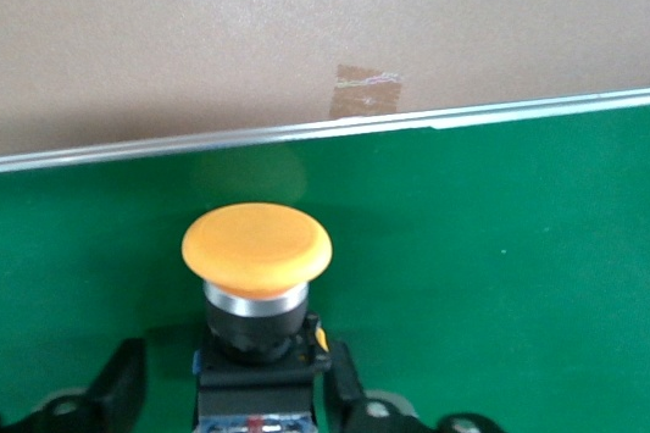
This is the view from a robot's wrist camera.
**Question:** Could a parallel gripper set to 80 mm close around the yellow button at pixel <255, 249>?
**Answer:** Yes.

